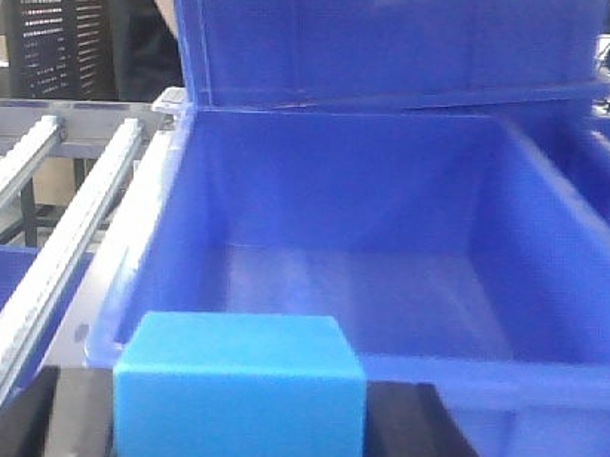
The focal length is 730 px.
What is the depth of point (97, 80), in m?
2.96
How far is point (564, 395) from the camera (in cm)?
39.8
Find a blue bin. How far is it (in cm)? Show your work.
Position in the image: (296, 24)
Opposite edges: (178, 26), (598, 26)
Span in the image = 598 − 178 = 420 px
Physical span ≈ 43.0 cm
Depth = focal length × physical span ÷ span in the image = 730 × 43.0 ÷ 420 = 74.7 cm
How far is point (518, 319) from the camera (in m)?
0.68
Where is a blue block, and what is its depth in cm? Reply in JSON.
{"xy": [239, 407], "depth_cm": 9.6}
